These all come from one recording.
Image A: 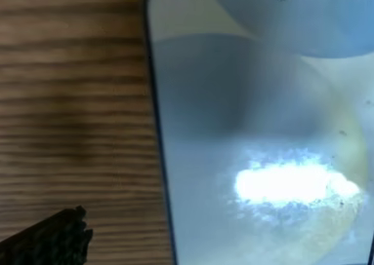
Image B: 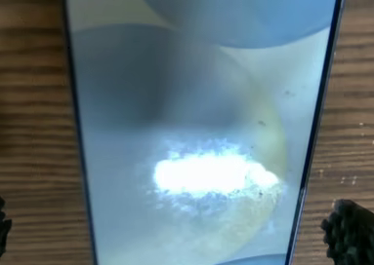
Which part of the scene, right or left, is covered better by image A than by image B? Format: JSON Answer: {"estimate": "left"}
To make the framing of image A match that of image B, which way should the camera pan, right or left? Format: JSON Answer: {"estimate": "right"}
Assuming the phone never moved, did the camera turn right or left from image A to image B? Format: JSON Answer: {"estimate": "right"}
